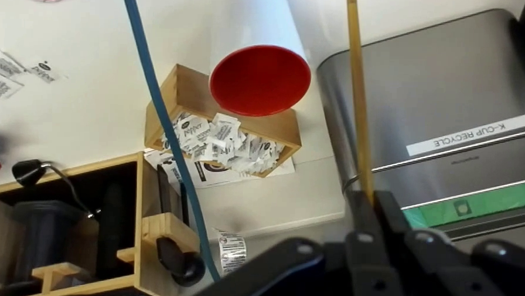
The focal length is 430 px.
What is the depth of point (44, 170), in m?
0.620
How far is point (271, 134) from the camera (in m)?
0.538
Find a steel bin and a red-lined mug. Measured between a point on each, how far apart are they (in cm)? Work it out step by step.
Steel bin: pixel (427, 86), depth ≈ 46.0 cm
Red-lined mug: pixel (252, 23), depth ≈ 35.7 cm
Offset across the image ≈ 18.1 cm
Depth offset = 46.0 − 35.7 = 10.3 cm
Straight-line distance = √(offset across the image² + depth offset²) = √(18.1² + 10.3²) = 20.8 cm
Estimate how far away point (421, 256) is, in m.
0.117
